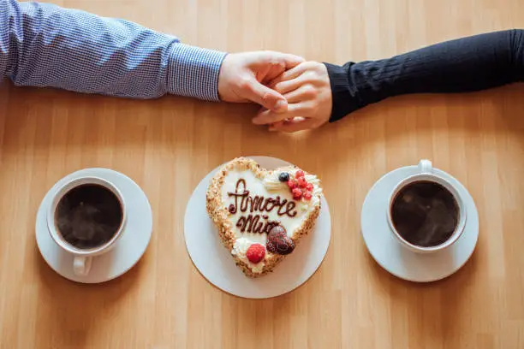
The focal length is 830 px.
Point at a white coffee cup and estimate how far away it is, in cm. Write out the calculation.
Position in the image: (68, 247)
Endpoints: (80, 275), (87, 177)
Size in the image = sqrt((87 - 80)^2 + (275 - 177)^2) = 98 px
Physical size: about 11.8 cm
Depth = focal length * physical size / size in the image = 830 * 11.8 / 98 = 99.9 cm
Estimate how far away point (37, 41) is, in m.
1.027
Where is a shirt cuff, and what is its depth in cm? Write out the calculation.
Position in the image: (194, 72)
Endpoints: (172, 46), (219, 100)
Size in the image = sqrt((219 - 172)^2 + (100 - 46)^2) = 72 px
Physical size: about 9.1 cm
Depth = focal length * physical size / size in the image = 830 * 9.1 / 72 = 104.9 cm
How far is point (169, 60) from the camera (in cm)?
105.2
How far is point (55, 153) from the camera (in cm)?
106.1
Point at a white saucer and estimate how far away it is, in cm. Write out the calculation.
Position in the image: (223, 261)
Endpoints: (184, 233), (319, 264)
Size in the image = sqrt((319 - 184)^2 + (264 - 233)^2) = 139 px
Physical size: about 17.3 cm
Depth = focal length * physical size / size in the image = 830 * 17.3 / 139 = 103.3 cm
